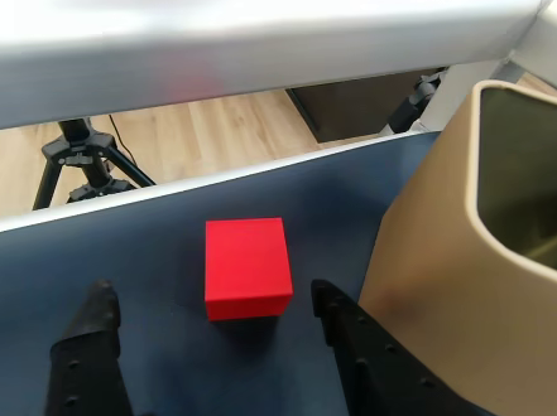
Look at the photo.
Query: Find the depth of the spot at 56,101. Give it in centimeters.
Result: 9.2 centimeters
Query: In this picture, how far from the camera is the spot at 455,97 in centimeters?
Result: 19.5 centimeters
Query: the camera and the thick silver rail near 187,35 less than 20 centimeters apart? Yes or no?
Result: yes
